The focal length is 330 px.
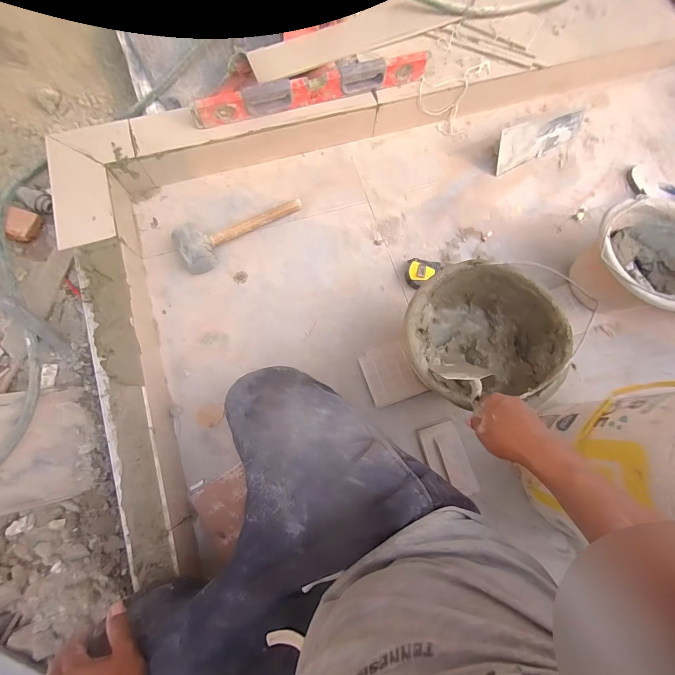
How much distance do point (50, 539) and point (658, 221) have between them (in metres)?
1.420

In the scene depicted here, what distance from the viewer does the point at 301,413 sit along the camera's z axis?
0.465m

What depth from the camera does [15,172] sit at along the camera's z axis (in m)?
0.863

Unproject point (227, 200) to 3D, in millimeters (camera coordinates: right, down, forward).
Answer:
(-280, -349, 829)

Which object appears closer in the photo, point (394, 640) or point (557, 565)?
point (394, 640)

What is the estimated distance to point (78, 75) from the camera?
36.29 inches

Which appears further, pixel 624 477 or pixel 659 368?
pixel 659 368

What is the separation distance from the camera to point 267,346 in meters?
0.747

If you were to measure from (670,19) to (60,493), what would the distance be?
6.345ft

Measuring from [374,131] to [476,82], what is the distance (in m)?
0.277

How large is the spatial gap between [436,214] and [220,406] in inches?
27.79

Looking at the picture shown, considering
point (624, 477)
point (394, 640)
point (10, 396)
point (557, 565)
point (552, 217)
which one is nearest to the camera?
point (394, 640)

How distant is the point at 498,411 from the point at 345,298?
45.4 centimetres

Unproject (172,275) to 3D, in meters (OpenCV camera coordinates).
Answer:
(-0.377, -0.141, 0.746)

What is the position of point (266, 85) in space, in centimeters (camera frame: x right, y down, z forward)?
(-16.0, -57.0, 73.6)

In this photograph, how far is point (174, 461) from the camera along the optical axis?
63.0 cm

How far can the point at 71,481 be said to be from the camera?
719mm

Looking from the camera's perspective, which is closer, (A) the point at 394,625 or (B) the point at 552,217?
(A) the point at 394,625

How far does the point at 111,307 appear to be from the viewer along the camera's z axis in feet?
2.150

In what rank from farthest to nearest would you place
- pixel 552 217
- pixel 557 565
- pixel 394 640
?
pixel 552 217 → pixel 557 565 → pixel 394 640

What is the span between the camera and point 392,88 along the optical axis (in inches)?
31.92

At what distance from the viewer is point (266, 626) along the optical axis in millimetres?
375

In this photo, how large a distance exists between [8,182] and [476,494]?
1.365 meters
